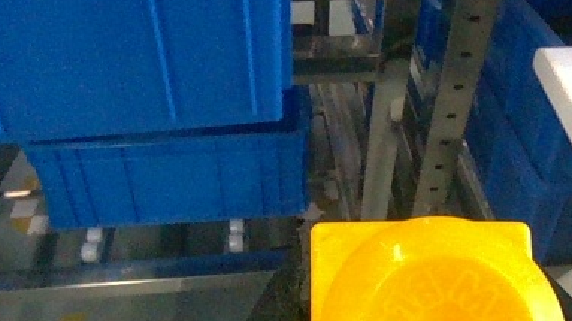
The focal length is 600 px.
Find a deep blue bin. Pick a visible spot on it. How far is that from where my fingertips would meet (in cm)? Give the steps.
Where the fingertips would meet: at (399, 271), depth: about 10.0 cm
Deep blue bin: at (244, 172), depth: about 94.8 cm
Ahead = object depth - fingertip depth = 94.8 - 10.0 = 84.8 cm
Right of the fingertips: about -17.0 cm
Down from the fingertips: about 3.6 cm
Straight-line distance = sqrt(ahead^2 + right^2 + down^2) = sqrt(84.8^2 + (-17.0)^2 + 3.6^2) = 86.6 cm
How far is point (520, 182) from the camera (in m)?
0.793
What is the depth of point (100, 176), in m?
0.918
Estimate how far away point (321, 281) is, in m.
0.082
